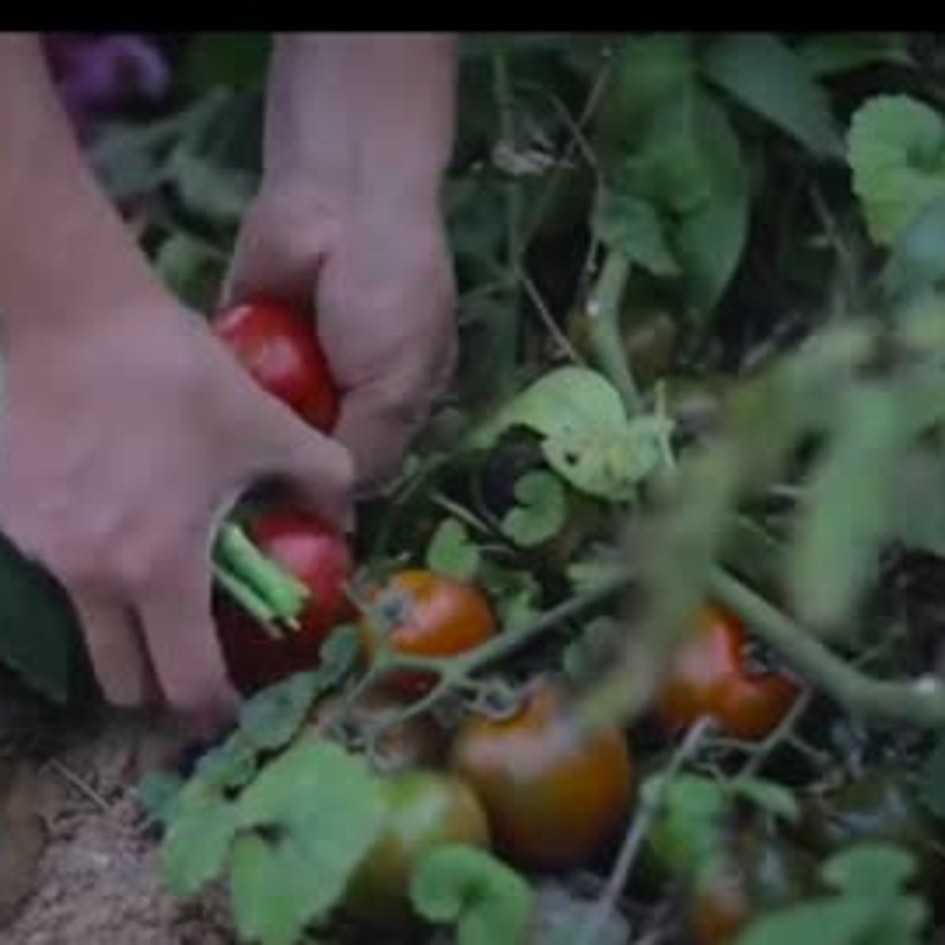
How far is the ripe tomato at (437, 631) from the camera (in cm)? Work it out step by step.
Endpoints: (386, 684), (488, 599)
True size ~ 5.5 cm
Size in pixels = sqrt((488 - 386)**2 + (684 - 599)**2) = 133 px
Focal length ~ 3100 px
Depth = focal length * true size / size in pixels = 3100 * 5.5 / 133 = 128.2 cm
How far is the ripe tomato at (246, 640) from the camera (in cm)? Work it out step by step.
Endpoints: (278, 506), (278, 681)
True size ~ 7.6 cm
Size in pixels = 681 - 506 = 175 px
Depth = focal length * true size / size in pixels = 3100 * 7.6 / 175 = 134.6 cm
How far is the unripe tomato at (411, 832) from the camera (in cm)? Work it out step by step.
Endpoints: (447, 772), (393, 925)
True size ~ 6.3 cm
Size in pixels = sqrt((447 - 393)**2 + (925 - 772)**2) = 162 px
Depth = focal length * true size / size in pixels = 3100 * 6.3 / 162 = 120.6 cm
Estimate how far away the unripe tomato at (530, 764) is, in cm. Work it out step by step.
Endpoints: (515, 709), (597, 853)
True size ~ 6.7 cm
Size in pixels = sqrt((597 - 515)**2 + (853 - 709)**2) = 166 px
Depth = focal length * true size / size in pixels = 3100 * 6.7 / 166 = 125.1 cm
